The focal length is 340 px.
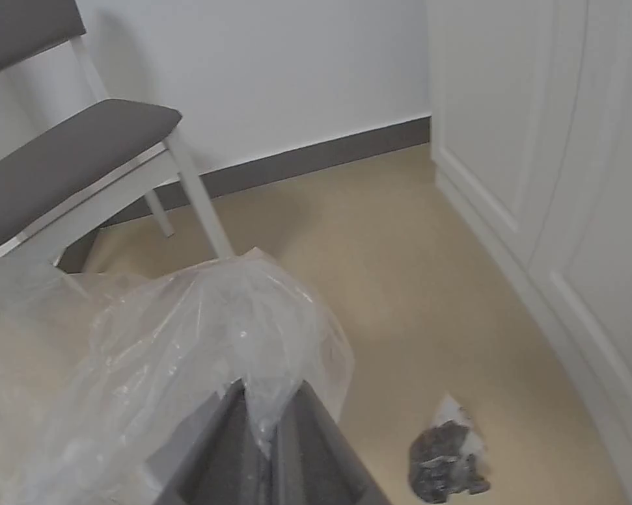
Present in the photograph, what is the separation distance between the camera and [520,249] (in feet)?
1.841

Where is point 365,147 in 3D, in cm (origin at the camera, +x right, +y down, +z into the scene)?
(15.7, -31.9, 100.4)

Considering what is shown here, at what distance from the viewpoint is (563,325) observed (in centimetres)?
48.9

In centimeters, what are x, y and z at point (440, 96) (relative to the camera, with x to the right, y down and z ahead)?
(27.9, -32.8, 66.9)

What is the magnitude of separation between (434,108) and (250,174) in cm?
55.7

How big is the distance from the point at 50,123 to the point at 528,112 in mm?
1121

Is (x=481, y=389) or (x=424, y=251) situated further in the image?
(x=424, y=251)

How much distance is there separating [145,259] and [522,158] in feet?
2.990

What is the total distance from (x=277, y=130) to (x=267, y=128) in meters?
0.032

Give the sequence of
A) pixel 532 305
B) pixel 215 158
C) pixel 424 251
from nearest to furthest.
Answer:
pixel 532 305 → pixel 424 251 → pixel 215 158

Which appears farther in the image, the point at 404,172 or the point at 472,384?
the point at 404,172

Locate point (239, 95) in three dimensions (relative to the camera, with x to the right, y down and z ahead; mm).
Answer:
(-197, -415, 816)

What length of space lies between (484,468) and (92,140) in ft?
2.492

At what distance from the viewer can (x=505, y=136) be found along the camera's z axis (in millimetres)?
502

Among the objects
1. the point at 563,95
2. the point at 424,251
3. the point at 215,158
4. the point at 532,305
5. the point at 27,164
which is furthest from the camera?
the point at 215,158

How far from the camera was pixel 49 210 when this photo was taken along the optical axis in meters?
0.332

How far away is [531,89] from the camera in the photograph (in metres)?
0.400

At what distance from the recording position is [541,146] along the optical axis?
426mm

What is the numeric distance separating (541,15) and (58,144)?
0.739 meters

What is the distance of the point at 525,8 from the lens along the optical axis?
13.24 inches

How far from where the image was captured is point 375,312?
667 mm

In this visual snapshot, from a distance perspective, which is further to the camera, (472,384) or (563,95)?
(472,384)

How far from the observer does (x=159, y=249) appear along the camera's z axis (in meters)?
0.893
